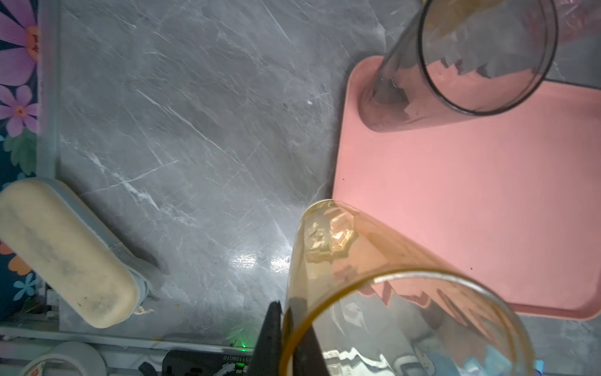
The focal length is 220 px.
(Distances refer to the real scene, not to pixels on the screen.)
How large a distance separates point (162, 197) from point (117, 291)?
10.4 centimetres

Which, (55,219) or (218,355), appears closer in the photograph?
(55,219)

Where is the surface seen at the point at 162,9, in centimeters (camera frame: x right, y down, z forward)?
(-16.2, -19.6, 24.9)

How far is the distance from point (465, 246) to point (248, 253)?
284 millimetres

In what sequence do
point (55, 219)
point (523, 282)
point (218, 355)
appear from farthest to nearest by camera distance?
point (523, 282)
point (218, 355)
point (55, 219)

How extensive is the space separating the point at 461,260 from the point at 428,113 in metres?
0.233

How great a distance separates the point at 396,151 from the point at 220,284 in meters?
0.275

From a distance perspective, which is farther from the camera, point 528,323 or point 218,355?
point 528,323

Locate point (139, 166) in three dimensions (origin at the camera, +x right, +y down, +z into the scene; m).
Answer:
(-0.200, -0.025, 0.260)

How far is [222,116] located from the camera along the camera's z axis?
263 millimetres

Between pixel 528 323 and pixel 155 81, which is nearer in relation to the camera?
pixel 155 81

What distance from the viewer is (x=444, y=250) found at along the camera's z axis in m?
0.295

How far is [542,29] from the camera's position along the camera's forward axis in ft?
0.456

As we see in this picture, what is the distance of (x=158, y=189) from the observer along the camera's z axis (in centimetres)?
26.4

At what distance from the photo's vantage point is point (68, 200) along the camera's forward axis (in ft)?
0.760

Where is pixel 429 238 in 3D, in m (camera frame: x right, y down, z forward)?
(0.167, 0.061, 0.292)

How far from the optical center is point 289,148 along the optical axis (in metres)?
0.272

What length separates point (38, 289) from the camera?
0.306 m

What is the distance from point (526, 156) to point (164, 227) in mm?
466

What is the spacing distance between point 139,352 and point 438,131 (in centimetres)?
46.9

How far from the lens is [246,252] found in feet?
0.914

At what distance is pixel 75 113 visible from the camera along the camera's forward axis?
0.820ft

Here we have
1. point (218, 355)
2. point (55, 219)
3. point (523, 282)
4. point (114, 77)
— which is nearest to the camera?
point (55, 219)
